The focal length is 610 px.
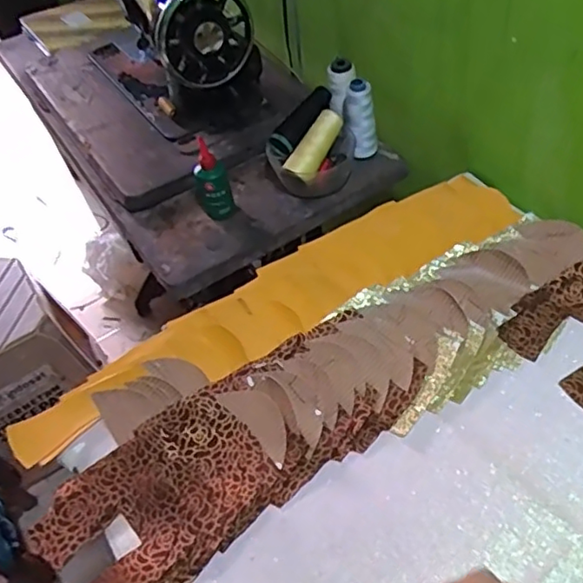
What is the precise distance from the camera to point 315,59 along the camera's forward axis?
1038 millimetres

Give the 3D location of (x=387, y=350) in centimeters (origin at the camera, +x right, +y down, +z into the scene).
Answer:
(10.5, 6.5, 65.5)

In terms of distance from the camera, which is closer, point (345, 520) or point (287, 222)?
point (345, 520)

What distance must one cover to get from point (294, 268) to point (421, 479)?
284mm

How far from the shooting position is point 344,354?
0.658 metres

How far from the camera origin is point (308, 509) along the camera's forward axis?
22.33 inches

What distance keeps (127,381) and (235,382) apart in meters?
0.116

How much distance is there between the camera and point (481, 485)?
21.81 inches

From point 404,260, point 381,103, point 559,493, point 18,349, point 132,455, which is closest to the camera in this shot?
point 559,493

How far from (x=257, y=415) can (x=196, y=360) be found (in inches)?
3.93

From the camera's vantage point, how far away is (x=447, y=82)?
31.05 inches

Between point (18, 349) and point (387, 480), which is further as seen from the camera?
point (18, 349)

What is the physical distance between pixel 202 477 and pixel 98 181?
0.547 meters

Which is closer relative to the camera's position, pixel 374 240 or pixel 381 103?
pixel 374 240

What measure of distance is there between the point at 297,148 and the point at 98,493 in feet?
1.654

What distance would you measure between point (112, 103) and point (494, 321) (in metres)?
0.740

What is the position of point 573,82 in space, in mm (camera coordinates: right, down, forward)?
(303, -225, 633)

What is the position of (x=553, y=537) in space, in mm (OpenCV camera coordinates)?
(227, 214, 512)

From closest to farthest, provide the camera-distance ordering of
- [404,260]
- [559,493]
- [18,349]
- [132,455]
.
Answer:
[559,493] → [132,455] → [404,260] → [18,349]

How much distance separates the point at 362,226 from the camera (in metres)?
0.761

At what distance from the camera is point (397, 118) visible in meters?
0.901

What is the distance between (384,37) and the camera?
864 mm

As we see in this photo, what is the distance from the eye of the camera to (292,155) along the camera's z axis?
84.4 centimetres
